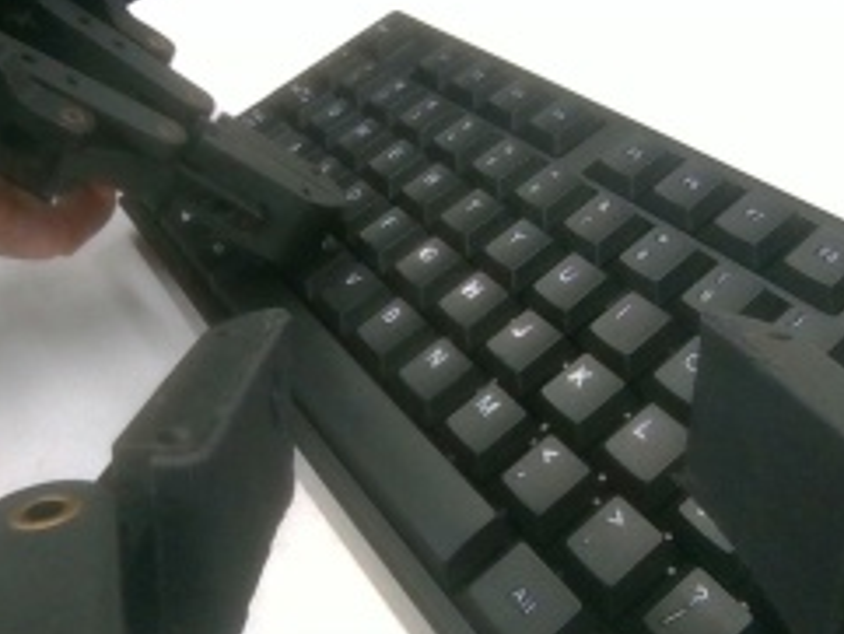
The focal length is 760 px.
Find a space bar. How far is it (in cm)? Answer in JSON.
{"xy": [414, 485], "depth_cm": 16.0}
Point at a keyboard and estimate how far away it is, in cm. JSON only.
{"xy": [551, 236], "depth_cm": 19.8}
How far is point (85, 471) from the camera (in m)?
0.211
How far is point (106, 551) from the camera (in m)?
0.061
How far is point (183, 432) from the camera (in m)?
0.071
